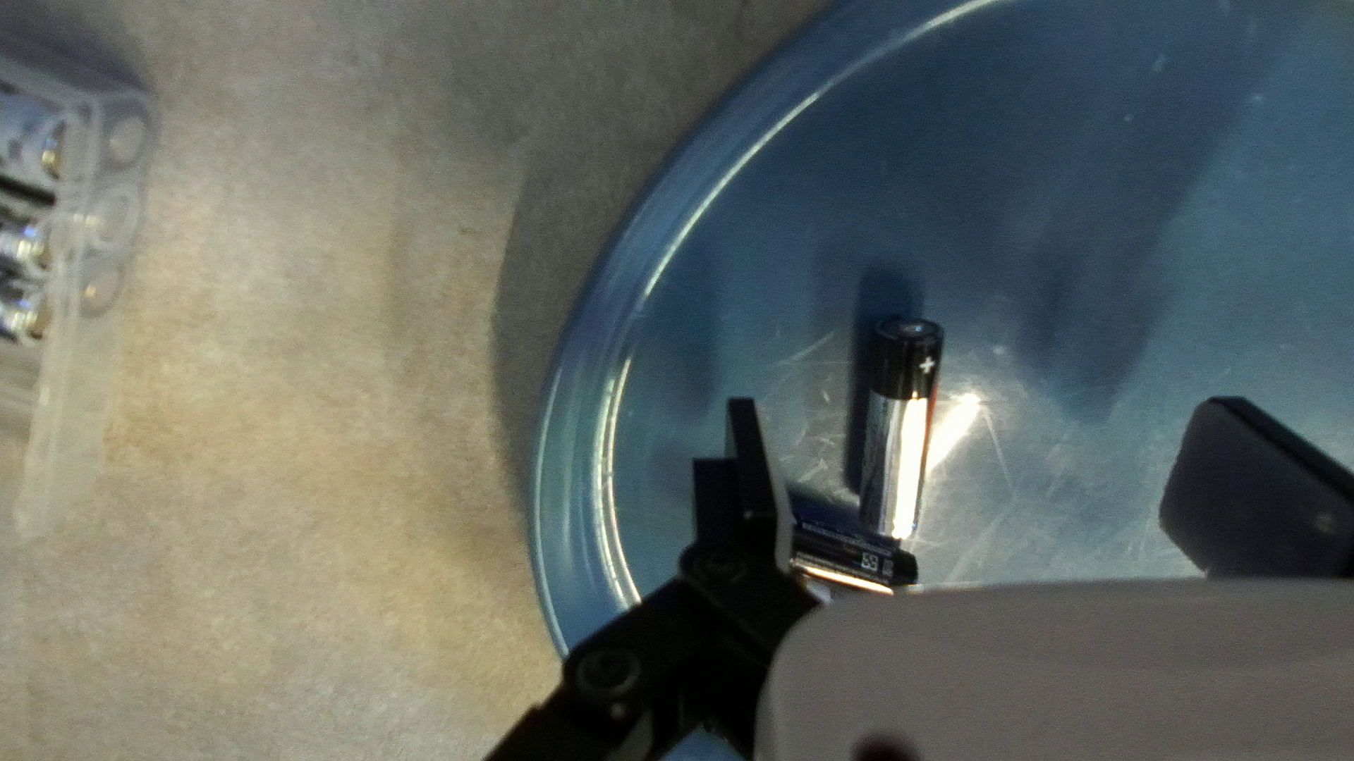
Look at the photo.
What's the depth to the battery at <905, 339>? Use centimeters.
approx. 15.4 cm
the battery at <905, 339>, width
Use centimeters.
approx. 1.4 cm
